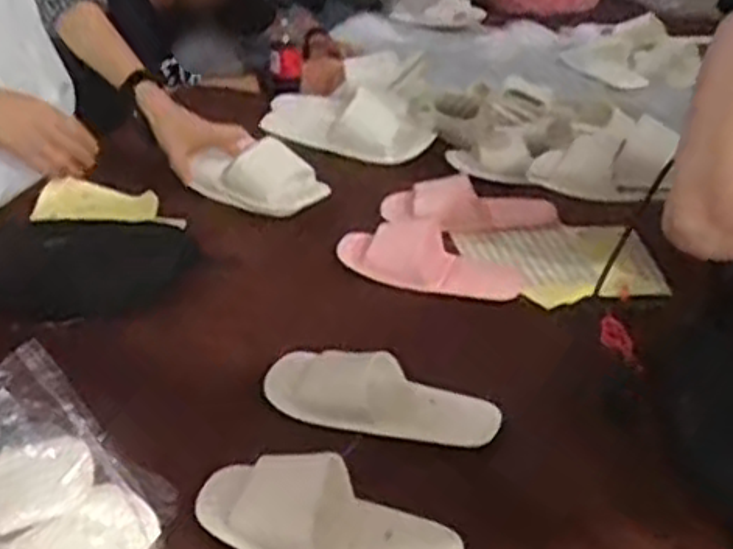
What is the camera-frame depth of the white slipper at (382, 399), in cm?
92.4
